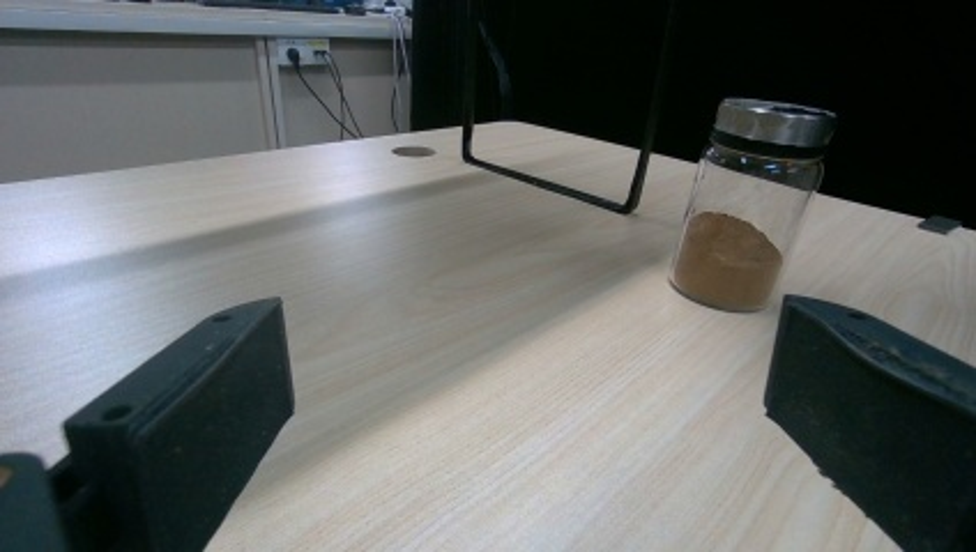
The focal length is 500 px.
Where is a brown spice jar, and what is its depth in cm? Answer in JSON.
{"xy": [730, 258], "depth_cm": 27.0}
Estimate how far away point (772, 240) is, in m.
0.261
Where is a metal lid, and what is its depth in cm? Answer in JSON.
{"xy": [795, 125], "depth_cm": 23.3}
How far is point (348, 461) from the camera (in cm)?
17.3
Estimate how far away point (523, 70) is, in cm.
140.7
